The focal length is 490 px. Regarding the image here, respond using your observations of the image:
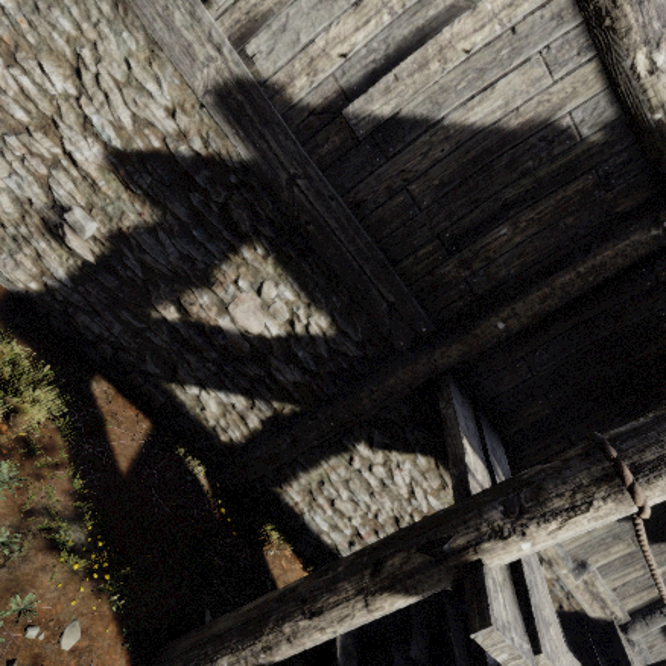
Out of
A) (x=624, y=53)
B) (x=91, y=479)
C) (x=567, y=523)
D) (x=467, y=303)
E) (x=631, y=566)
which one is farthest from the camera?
(x=631, y=566)

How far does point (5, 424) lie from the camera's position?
3.65 metres

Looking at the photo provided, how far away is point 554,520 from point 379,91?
3.11m

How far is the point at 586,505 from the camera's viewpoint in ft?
8.23

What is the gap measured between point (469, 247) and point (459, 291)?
392 mm

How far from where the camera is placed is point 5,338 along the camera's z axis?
155 inches

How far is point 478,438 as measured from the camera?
13.8ft

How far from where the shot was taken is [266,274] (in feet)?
14.3

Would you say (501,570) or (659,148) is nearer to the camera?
(501,570)

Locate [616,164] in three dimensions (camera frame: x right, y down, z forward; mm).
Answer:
(2217, -1281, 4031)

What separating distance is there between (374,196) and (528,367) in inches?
85.1

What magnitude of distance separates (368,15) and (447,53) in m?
0.61

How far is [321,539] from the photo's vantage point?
18.2ft

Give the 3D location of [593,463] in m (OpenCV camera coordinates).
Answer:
(1.40, 0.71, 2.56)

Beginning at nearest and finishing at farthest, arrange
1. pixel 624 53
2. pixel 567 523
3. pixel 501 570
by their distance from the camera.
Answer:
1. pixel 567 523
2. pixel 501 570
3. pixel 624 53

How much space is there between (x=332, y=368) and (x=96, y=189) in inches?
98.9

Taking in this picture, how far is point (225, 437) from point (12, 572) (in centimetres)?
229

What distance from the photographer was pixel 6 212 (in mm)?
4212

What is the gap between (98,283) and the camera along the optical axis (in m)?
4.43

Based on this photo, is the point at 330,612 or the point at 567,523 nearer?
the point at 567,523

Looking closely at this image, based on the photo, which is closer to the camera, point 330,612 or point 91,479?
point 330,612

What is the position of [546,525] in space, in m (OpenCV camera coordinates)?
(1.16, 1.05, 2.55)

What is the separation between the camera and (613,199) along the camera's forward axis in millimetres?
4121
